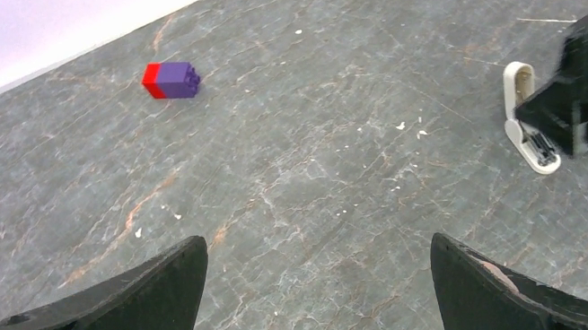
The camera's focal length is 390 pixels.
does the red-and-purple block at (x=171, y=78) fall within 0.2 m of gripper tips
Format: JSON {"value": false}
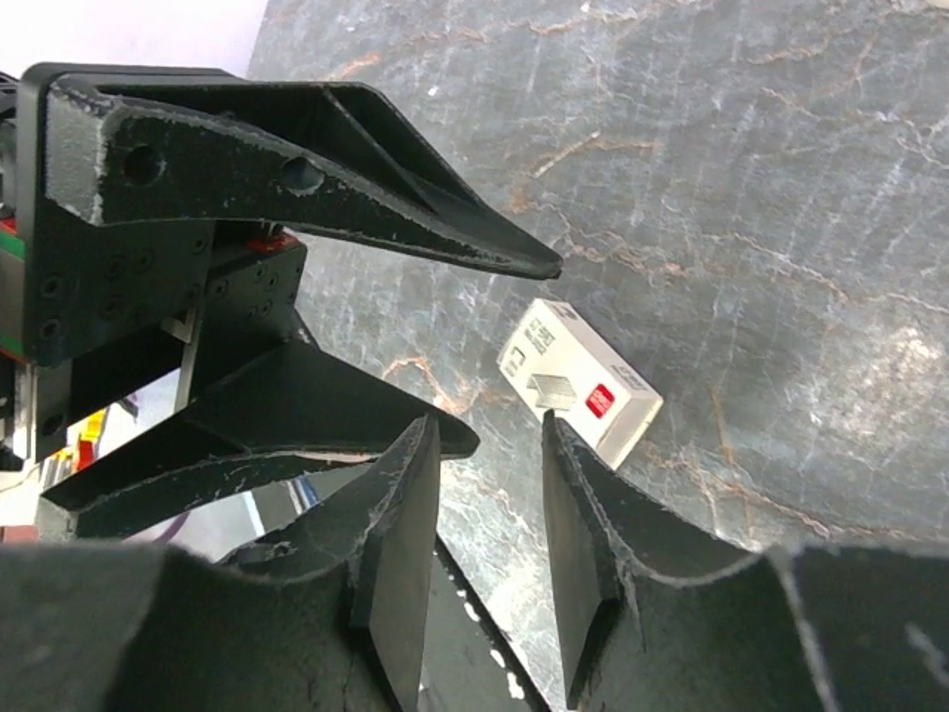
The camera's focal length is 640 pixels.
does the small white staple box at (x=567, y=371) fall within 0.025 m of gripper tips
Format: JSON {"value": false}
